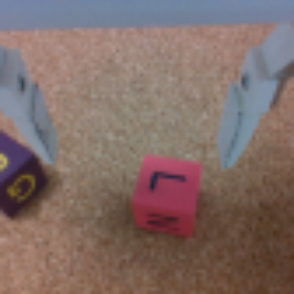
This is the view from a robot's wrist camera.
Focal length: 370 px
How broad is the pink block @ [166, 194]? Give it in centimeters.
roughly 3.1cm
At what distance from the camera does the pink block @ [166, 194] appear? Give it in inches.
roughly 8.0in
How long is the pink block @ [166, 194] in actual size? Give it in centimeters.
roughly 4.3cm
